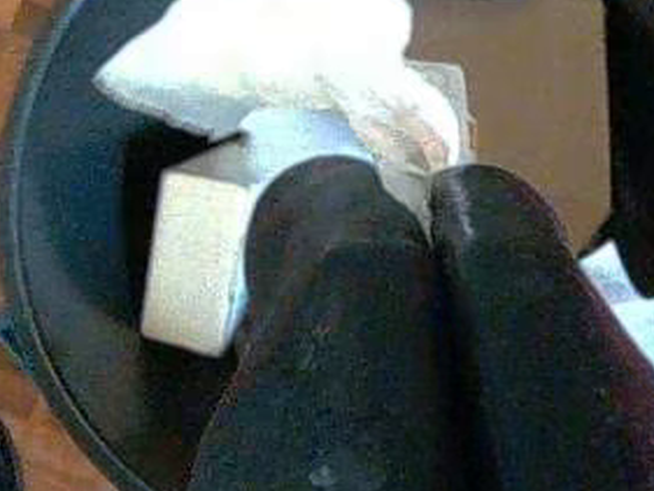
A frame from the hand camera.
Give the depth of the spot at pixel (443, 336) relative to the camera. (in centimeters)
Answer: approximately 6.5cm
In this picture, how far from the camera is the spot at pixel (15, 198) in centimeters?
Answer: approximately 37.2cm
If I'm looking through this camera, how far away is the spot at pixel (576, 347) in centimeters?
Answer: approximately 6.1cm
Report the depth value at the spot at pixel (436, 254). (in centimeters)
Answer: approximately 7.5cm
